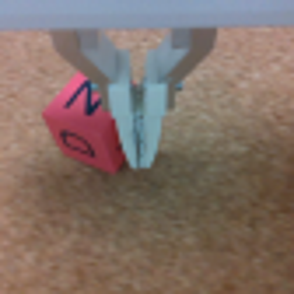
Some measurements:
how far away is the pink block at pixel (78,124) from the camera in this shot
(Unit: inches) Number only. 6.5
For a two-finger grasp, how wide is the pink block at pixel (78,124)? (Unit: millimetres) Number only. 46
